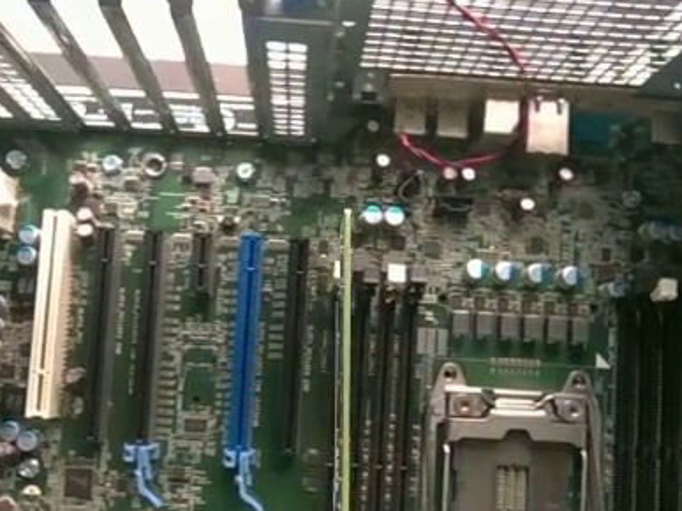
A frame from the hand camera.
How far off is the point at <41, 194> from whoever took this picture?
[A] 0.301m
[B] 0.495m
A
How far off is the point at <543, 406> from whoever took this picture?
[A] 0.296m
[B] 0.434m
A
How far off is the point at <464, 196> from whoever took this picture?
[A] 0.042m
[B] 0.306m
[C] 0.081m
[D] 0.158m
B
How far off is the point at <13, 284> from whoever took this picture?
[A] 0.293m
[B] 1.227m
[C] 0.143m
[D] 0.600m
A
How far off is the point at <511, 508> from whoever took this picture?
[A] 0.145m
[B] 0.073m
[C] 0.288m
C
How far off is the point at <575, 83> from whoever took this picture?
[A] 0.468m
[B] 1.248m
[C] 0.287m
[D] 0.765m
C
